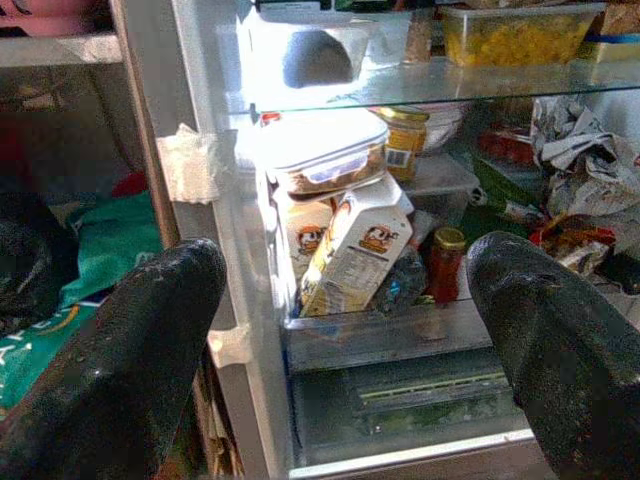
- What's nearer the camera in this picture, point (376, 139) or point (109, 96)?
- Should be point (376, 139).
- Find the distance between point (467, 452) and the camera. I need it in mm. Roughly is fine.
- It's 474 mm away.
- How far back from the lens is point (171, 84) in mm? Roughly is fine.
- Roughly 206 mm from the viewpoint.
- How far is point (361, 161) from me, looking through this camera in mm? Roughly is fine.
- I'd estimate 423 mm.
